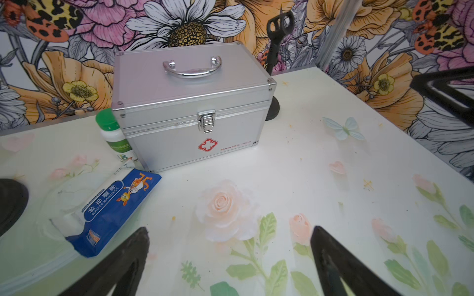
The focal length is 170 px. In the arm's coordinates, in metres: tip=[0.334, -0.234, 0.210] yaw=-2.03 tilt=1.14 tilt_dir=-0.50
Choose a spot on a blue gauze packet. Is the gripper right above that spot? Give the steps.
Blue gauze packet: at (115, 212)
Where the gripper would land: (221, 266)
Offset right in the image ≈ -0.172 m
Offset up in the image ≈ 0.063 m
Image right, in the arm's axes = (cos(yaw), sin(yaw)) = (cos(-2.03), sin(-2.03)) = (-0.443, -0.896)
Image up, in the arm's axes = (-sin(yaw), cos(yaw)) = (0.896, -0.443)
Move = offset right · image right + offset up · image up = -0.172 · (-0.443, -0.896) + 0.063 · (0.896, -0.443) = (0.133, 0.126) m
New position = tip + move = (0.334, -0.234) + (0.133, 0.126) = (0.467, -0.108) m
Distance to move = √(0.133² + 0.126²) = 0.183 m
Lined up (within 0.02 m)? 0.183 ≥ 0.02, so no
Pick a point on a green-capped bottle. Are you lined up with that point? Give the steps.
Green-capped bottle: at (110, 127)
Where the gripper would land: (221, 266)
Offset right in the image ≈ -0.194 m
Offset up in the image ≈ 0.172 m
Image right, in the arm's axes = (cos(yaw), sin(yaw)) = (cos(-2.03), sin(-2.03)) = (-0.443, -0.896)
Image up, in the arm's axes = (-sin(yaw), cos(yaw)) = (0.896, -0.443)
Move = offset right · image right + offset up · image up = -0.194 · (-0.443, -0.896) + 0.172 · (0.896, -0.443) = (0.240, 0.098) m
New position = tip + move = (0.334, -0.234) + (0.240, 0.098) = (0.574, -0.136) m
Distance to move = √(0.240² + 0.098²) = 0.259 m
Lined up (within 0.02 m)? 0.259 ≥ 0.02, so no
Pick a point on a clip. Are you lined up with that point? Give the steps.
Clip: at (279, 34)
Where the gripper would land: (221, 266)
Offset right in the image ≈ 0.100 m
Offset up in the image ≈ 0.359 m
Image right, in the arm's axes = (cos(yaw), sin(yaw)) = (cos(-2.03), sin(-2.03)) = (-0.443, -0.896)
Image up, in the arm's axes = (-sin(yaw), cos(yaw)) = (0.896, -0.443)
Move = offset right · image right + offset up · image up = 0.100 · (-0.443, -0.896) + 0.359 · (0.896, -0.443) = (0.277, -0.249) m
New position = tip + move = (0.334, -0.234) + (0.277, -0.249) = (0.611, -0.483) m
Distance to move = √(0.277² + (-0.249)²) = 0.372 m
Lined up (within 0.02 m)? 0.372 ≥ 0.02, so no
